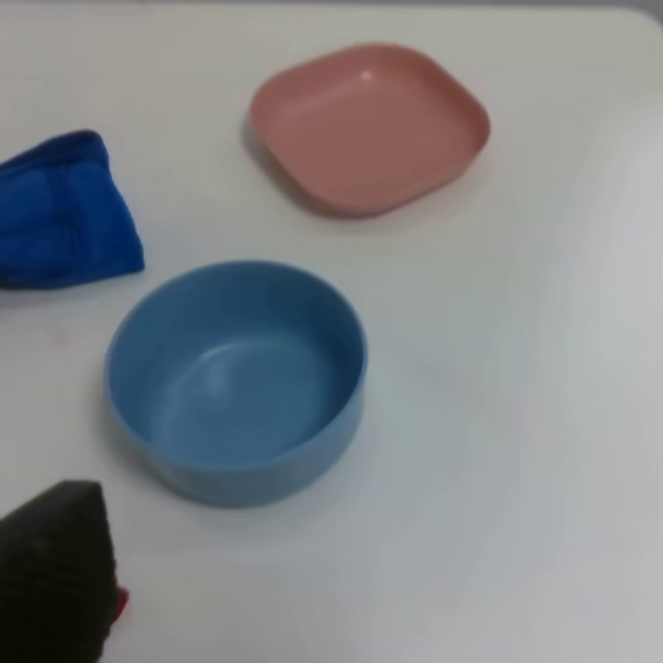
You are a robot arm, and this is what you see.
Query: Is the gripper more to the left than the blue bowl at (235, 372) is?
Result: No.
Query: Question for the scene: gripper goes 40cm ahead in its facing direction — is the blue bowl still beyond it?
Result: No.
